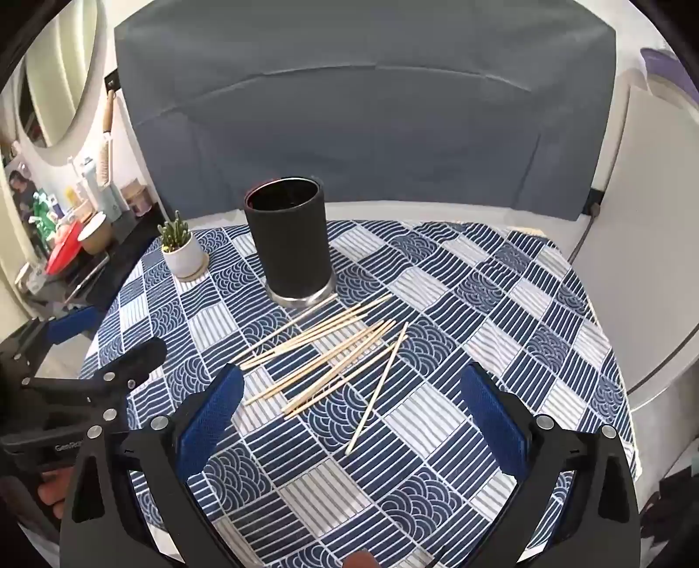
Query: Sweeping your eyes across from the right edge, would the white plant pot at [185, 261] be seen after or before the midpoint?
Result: after
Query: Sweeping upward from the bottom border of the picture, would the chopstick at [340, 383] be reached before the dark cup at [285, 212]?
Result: yes
